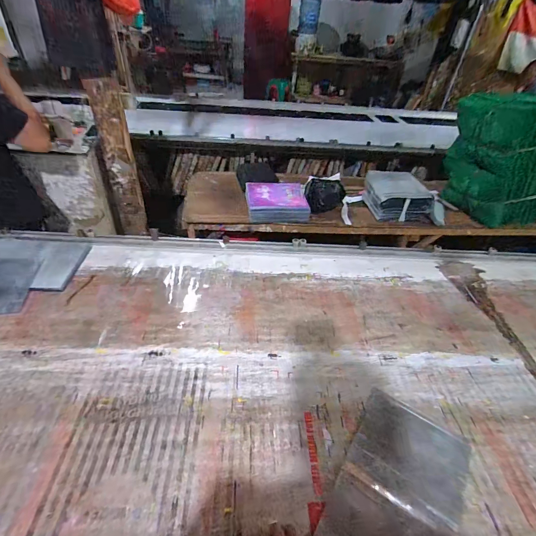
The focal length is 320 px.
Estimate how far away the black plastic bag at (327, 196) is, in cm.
166.0
